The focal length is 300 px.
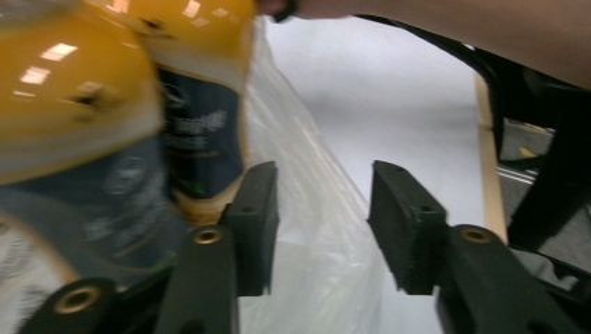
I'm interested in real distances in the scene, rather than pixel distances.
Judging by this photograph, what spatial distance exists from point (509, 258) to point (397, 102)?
26.7 centimetres

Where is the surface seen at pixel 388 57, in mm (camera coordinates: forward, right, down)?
(367, 112, -134)

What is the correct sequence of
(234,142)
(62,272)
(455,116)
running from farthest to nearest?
(455,116) → (234,142) → (62,272)

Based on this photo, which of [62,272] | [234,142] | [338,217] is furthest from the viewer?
[338,217]

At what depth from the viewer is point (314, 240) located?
19.6cm

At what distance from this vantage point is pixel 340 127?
0.895 feet

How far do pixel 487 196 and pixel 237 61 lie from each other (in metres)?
0.218

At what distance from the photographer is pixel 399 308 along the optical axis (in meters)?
0.174

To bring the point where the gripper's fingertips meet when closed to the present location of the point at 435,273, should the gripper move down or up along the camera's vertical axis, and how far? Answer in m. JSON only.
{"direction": "down", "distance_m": 0.019}

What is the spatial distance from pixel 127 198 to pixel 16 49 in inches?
1.92

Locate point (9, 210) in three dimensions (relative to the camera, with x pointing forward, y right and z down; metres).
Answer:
(0.082, -0.078, 0.012)

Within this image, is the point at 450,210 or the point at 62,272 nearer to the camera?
the point at 62,272

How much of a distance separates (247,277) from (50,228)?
0.211 feet

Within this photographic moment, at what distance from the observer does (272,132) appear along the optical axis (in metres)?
0.258

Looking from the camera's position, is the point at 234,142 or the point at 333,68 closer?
the point at 234,142

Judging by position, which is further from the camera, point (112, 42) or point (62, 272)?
point (62, 272)

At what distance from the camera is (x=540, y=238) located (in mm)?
379

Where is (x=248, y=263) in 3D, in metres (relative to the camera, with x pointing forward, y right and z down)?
(0.073, -0.011, 0.023)

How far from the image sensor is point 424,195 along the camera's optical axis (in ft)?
0.266

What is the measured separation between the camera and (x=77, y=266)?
0.104 meters

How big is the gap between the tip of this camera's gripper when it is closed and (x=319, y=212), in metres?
0.100

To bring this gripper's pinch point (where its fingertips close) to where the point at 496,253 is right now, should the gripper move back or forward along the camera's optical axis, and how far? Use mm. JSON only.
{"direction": "back", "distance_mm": 49}

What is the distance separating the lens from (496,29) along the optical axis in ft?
0.726

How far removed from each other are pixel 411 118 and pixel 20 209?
0.945 feet

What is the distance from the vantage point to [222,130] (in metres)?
0.142

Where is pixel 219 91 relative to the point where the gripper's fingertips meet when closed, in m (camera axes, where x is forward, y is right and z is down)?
(0.012, -0.041, -0.039)

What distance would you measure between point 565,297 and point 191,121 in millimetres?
131
